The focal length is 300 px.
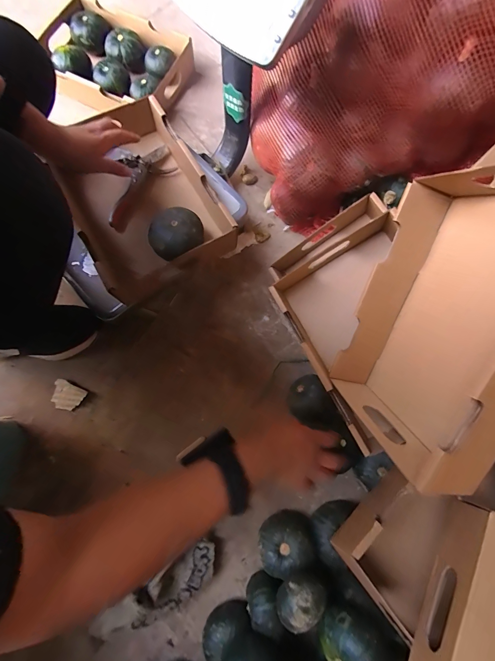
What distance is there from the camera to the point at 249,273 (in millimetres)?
626

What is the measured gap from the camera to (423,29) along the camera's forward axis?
15.35 inches

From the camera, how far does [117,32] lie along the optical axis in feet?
2.202

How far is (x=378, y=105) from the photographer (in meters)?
0.459

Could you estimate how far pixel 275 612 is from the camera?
0.408 m

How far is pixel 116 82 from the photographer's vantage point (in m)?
0.659

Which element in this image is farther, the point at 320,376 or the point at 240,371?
the point at 240,371

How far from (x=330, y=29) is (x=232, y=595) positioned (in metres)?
0.873

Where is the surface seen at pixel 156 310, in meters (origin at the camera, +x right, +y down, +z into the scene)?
(-0.178, -0.040, 0.588)

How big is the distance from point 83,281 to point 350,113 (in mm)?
514

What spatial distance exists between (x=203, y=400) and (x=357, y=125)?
533 millimetres

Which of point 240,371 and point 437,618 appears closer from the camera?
point 437,618

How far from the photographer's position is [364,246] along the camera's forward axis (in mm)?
511

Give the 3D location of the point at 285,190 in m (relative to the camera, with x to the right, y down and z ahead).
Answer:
(0.070, -0.258, 0.553)

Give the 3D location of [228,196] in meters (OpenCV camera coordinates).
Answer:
(-0.036, -0.248, 0.558)

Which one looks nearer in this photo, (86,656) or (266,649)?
(266,649)

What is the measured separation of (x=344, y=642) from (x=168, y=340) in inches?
19.71

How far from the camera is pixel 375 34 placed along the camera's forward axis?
1.381 ft

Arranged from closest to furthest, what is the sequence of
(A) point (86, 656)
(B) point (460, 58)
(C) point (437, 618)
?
(C) point (437, 618)
(B) point (460, 58)
(A) point (86, 656)

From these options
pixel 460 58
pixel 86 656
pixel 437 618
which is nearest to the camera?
pixel 437 618

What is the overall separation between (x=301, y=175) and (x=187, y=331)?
1.140 feet

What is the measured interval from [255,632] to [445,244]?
0.592m

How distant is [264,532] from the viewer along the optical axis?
0.469 metres
